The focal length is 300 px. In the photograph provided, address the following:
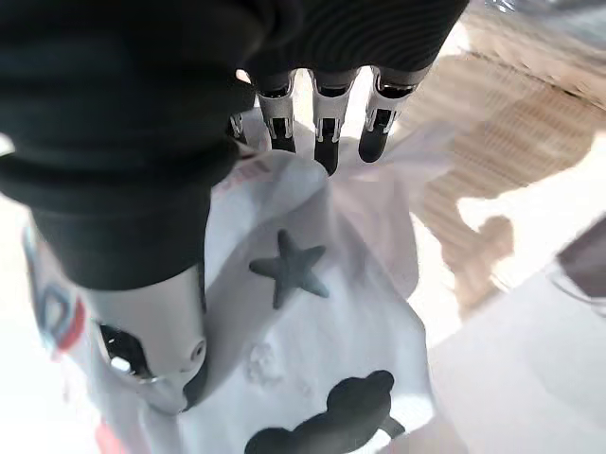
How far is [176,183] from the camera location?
0.061 metres

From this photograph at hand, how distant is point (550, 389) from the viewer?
603 mm

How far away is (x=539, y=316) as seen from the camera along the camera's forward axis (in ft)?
1.887

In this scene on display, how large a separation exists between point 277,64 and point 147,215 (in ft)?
0.175

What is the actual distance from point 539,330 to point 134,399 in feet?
2.383

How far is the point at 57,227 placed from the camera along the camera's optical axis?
6.0cm

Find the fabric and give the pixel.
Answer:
[312, 322]

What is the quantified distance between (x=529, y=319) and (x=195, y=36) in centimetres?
75.4

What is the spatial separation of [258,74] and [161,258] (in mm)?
57

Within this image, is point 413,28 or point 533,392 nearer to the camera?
point 413,28

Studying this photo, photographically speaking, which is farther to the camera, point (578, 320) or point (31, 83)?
point (578, 320)

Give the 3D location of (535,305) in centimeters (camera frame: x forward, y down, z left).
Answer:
(57.4, 12.4, -47.2)

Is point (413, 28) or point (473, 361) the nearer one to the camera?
point (413, 28)

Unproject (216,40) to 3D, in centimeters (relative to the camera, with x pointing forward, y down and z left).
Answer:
(5.0, -3.4, 1.2)

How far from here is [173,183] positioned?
61mm

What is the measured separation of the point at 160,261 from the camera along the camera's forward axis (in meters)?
0.071

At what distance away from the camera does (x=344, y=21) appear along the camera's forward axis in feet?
0.235

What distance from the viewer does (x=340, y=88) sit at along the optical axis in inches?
5.76
